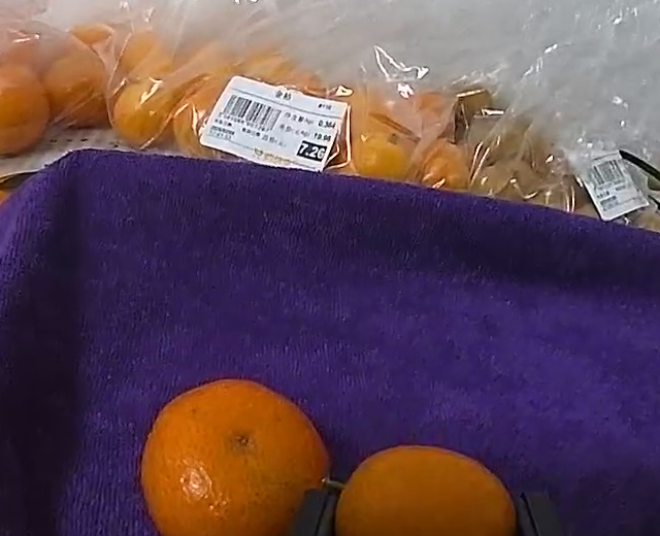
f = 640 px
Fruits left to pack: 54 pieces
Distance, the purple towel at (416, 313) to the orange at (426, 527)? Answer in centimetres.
12.1

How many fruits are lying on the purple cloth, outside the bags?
There are two fruits on the purple cloth.

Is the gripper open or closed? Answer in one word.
Open

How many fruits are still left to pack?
There are 54 pieces left to pack.

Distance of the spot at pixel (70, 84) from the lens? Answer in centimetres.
27.8

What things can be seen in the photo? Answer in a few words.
Orange fruits, purple cloth, plastic bags, price labels, gripper tips

